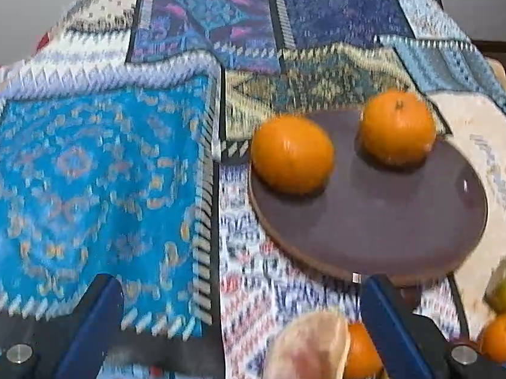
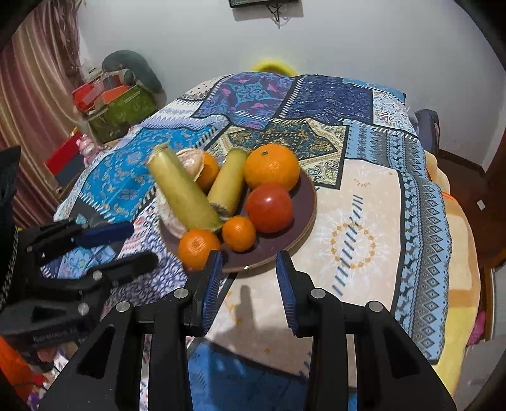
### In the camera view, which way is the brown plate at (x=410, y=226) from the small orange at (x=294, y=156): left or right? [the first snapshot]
Right.

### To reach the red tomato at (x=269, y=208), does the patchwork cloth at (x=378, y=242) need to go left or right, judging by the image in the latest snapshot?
Left.

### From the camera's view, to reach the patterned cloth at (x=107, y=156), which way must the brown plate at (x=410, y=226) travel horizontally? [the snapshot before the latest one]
Left.

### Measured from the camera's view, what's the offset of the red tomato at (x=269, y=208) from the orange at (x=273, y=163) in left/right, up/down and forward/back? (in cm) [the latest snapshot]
Left: 0.8 cm, down: 5.0 cm, back: 2.9 cm.

